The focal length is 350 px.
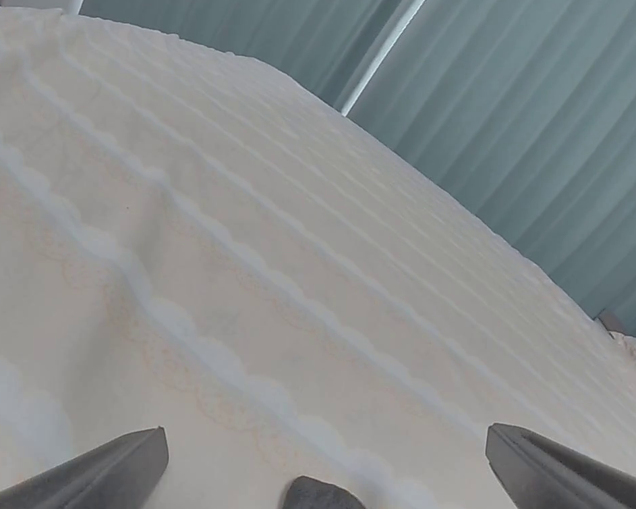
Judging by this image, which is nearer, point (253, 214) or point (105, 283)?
point (105, 283)

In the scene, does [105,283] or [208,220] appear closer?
[105,283]

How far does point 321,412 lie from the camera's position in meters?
0.154

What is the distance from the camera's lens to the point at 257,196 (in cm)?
28.5

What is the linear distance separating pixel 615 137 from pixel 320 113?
1.117 m

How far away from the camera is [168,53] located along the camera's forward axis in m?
0.512

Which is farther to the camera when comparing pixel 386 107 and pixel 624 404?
pixel 386 107

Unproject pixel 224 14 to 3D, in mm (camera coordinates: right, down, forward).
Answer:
(-400, -1019, 1297)

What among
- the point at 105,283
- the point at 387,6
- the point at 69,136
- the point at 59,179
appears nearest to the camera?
the point at 105,283

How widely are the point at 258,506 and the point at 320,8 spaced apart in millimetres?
1486

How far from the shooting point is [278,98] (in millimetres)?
682

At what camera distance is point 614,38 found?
35.03 inches

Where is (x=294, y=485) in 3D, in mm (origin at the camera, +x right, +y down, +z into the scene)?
(-9, 87, 118)

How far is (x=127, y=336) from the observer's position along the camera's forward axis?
0.418 ft

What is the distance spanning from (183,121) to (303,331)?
24.9 cm

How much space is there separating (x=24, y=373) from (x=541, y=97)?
1454 millimetres

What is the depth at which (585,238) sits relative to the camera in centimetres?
119.1

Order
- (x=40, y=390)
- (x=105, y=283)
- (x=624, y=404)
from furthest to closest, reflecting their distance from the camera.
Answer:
1. (x=624, y=404)
2. (x=105, y=283)
3. (x=40, y=390)

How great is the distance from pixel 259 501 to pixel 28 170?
198mm

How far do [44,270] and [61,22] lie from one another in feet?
1.544

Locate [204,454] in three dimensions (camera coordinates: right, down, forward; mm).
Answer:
(-40, 70, 110)

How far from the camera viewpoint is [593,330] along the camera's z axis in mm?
812

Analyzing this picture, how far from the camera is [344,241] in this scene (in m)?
0.316
